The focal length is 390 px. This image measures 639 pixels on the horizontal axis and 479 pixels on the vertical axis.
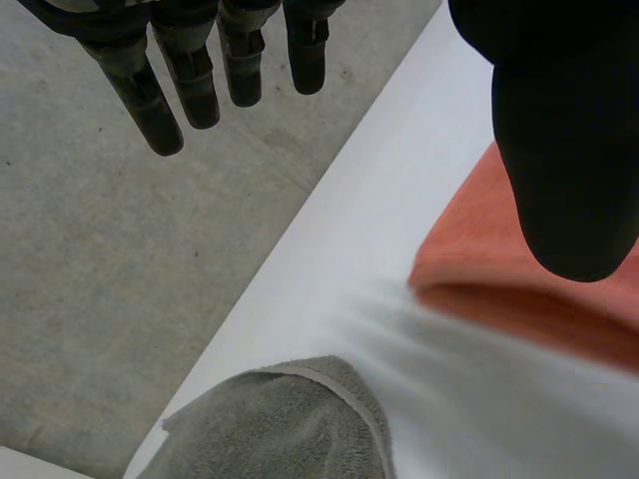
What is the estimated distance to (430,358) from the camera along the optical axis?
0.255m

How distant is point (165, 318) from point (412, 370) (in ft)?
1.544

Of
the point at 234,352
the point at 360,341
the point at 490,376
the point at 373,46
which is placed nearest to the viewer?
the point at 490,376

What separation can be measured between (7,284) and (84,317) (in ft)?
0.343

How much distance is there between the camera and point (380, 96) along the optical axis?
0.728m

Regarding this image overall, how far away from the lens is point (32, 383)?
21.57 inches

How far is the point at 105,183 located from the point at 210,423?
40.3 cm

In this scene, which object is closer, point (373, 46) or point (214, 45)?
point (214, 45)

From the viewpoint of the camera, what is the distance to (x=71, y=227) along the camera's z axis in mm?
556

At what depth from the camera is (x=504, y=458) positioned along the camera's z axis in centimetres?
18.5

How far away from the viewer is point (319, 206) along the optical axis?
619 millimetres

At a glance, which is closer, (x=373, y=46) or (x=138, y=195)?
(x=138, y=195)

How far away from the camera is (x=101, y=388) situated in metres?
0.584

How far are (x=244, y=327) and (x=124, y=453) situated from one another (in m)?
0.288

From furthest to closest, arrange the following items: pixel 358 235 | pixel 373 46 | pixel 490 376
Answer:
pixel 373 46
pixel 358 235
pixel 490 376

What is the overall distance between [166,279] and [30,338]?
0.637 ft

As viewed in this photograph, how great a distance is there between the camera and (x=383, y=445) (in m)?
0.227

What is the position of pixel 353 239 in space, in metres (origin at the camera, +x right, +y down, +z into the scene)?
(0.038, -0.004, 0.444)

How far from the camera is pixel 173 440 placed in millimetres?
365

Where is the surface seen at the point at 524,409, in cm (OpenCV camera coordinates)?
(10.0, 8.2, 19.1)

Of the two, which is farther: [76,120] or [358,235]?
[76,120]

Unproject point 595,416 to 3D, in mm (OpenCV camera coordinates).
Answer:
(120, 76, 170)

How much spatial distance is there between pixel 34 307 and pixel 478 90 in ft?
2.092
